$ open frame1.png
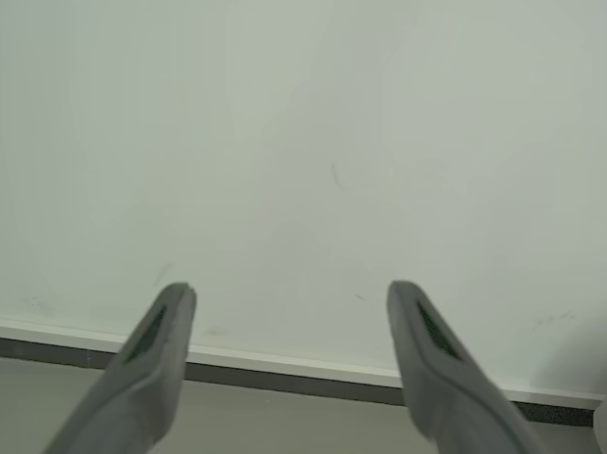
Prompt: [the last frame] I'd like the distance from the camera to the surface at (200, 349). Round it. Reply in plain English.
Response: Estimated at 28 inches.

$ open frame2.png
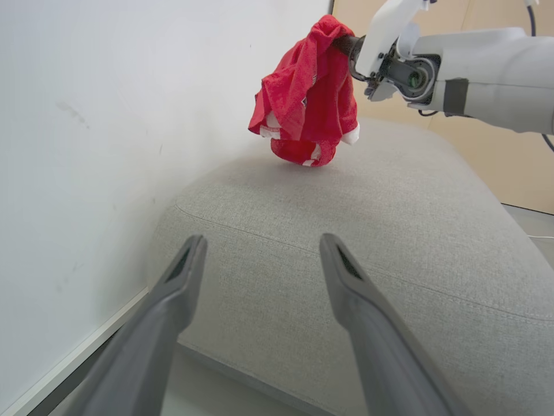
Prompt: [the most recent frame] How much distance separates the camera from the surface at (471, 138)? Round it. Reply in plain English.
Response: 48 inches from the camera.

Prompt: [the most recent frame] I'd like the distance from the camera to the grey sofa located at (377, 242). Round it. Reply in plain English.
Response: 13 inches or so.

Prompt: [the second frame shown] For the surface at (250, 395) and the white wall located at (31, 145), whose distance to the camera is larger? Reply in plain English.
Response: The surface at (250, 395), I'd say.

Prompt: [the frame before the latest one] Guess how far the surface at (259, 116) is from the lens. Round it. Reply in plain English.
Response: I'd estimate 22 inches.

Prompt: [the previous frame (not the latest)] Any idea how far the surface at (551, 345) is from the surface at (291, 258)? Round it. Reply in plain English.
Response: About 17 inches, straight-line.

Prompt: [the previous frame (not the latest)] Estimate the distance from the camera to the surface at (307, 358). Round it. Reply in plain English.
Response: Roughly 29 inches.

